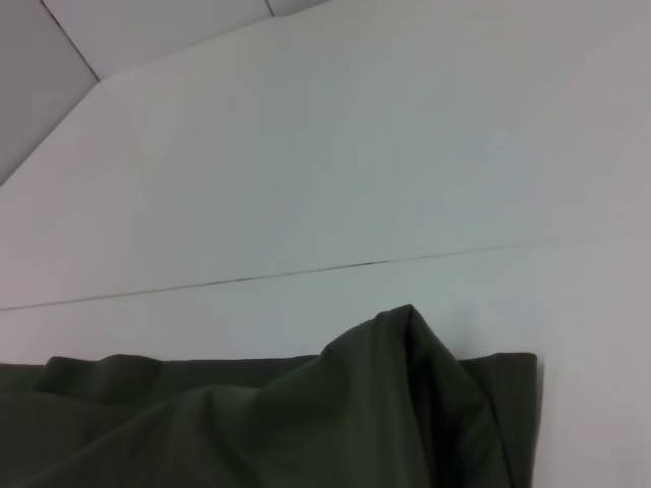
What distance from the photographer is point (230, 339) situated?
44.4cm

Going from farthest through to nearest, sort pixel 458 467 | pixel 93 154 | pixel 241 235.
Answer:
1. pixel 93 154
2. pixel 241 235
3. pixel 458 467

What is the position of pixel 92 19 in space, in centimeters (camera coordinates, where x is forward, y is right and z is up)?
(107.9, -41.7, 39.2)

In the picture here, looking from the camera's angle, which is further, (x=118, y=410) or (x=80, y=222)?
(x=80, y=222)

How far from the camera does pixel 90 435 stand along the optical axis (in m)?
0.414

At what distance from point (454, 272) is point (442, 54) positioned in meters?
0.323

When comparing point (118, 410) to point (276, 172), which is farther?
point (276, 172)

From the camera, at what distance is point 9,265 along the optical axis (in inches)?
28.91

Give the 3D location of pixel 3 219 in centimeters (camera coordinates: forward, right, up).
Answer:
(85.8, -45.3, 3.6)

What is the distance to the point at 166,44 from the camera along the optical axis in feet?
3.550

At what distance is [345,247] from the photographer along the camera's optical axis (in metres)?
0.464

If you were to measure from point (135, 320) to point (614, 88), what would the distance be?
41.9 cm

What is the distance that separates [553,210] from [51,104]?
0.976 meters

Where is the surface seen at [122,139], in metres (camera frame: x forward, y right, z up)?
(0.886, -0.300, 0.151)

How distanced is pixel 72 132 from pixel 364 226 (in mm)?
736

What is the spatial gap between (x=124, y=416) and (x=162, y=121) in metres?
0.549

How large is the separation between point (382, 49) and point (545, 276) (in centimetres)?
43.5

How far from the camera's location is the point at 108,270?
607mm

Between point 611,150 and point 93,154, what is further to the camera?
point 93,154

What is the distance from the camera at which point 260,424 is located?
35.2cm

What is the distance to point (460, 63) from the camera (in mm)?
603

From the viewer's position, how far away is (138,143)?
84.4cm

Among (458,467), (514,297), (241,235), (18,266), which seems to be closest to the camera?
(458,467)
